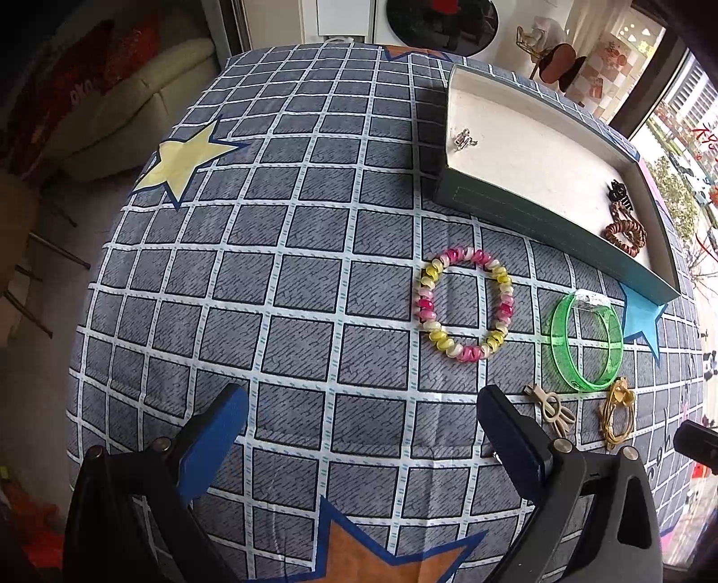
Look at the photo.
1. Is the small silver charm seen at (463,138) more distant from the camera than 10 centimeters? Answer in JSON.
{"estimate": true}
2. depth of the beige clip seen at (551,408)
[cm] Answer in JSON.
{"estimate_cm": 13.9}
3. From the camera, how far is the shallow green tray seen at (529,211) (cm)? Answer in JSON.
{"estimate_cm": 15.4}
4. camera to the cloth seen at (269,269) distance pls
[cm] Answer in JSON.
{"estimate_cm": 16.4}
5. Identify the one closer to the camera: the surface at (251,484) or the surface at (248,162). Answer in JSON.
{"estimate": "surface at (251,484)"}
